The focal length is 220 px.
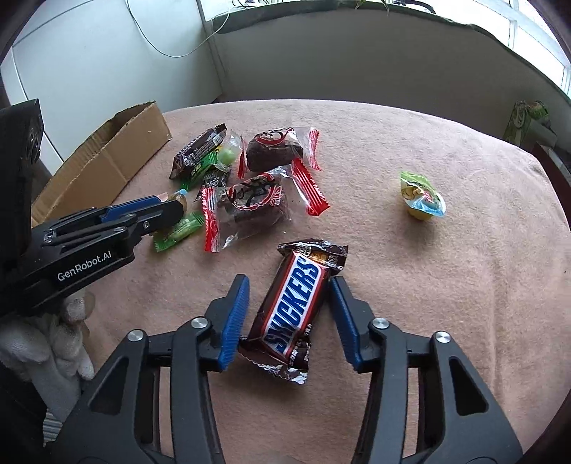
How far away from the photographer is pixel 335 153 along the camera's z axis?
0.197 meters

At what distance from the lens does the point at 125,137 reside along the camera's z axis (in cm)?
19.6

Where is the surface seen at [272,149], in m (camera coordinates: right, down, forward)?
(-0.012, -0.062, 0.170)

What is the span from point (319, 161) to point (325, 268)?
0.372ft

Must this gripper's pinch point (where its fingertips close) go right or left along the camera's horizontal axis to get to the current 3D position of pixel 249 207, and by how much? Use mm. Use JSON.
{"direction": "left", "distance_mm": 25}

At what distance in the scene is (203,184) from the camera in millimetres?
184

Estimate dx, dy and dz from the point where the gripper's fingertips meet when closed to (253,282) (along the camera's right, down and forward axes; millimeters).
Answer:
(-21, -1, 3)

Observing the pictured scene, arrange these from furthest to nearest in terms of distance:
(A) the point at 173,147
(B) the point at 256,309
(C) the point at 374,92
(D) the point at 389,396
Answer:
1. (C) the point at 374,92
2. (A) the point at 173,147
3. (B) the point at 256,309
4. (D) the point at 389,396

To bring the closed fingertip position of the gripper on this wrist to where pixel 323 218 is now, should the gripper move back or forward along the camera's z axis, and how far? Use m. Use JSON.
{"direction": "forward", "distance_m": 0.026}

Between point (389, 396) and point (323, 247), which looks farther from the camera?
point (323, 247)

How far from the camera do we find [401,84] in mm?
514

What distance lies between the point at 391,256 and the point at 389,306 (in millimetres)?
34

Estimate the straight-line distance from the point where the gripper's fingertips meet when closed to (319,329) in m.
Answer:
0.033

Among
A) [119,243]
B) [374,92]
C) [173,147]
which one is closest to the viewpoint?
[119,243]

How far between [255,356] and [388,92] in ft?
2.474

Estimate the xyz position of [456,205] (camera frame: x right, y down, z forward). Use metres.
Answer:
(0.144, -0.017, 0.145)

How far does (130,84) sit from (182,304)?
56.4 cm

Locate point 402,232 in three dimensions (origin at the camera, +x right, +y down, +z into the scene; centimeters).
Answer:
(8.1, 0.5, 14.0)

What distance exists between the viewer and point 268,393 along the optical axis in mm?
92

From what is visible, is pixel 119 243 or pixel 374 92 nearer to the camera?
pixel 119 243

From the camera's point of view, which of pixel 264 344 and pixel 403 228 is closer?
pixel 264 344

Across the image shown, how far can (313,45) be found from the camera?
0.502m

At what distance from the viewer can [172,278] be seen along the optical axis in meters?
0.140

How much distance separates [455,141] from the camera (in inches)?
7.63

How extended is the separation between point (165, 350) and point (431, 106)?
2.718 ft

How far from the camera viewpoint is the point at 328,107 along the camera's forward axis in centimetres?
25.6

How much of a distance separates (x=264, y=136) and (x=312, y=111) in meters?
0.120
